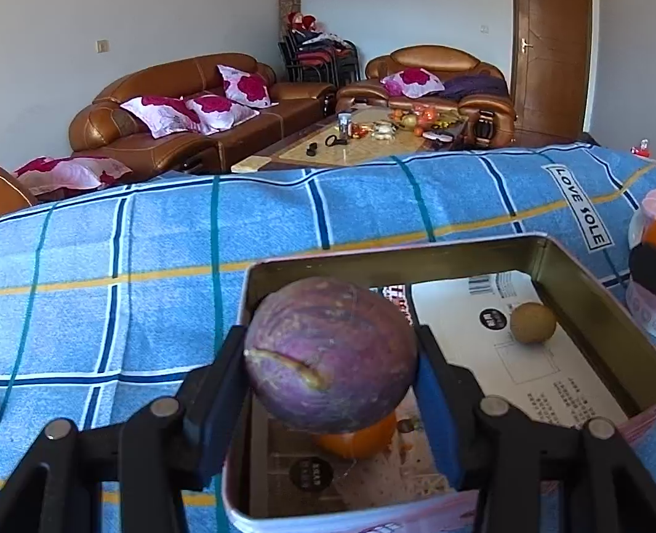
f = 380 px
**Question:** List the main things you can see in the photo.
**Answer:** I can see a gripper, a round purple object, an orange fruit, a small brown round object, a metal tin, a blue plaid cloth, brown sofas, patterned pillows, a coffee table and a door.

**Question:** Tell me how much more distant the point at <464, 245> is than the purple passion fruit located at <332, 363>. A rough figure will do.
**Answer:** 0.14 m

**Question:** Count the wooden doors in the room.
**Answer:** There is one wooden door.

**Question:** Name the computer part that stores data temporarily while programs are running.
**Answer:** RAM (random-access memory)

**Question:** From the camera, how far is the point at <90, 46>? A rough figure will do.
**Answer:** 1.84 m

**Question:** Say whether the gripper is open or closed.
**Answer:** Partly open, around a purple object

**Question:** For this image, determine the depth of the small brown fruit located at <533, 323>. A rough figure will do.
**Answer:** 0.20 m

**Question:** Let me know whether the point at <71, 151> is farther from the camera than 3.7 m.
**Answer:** no

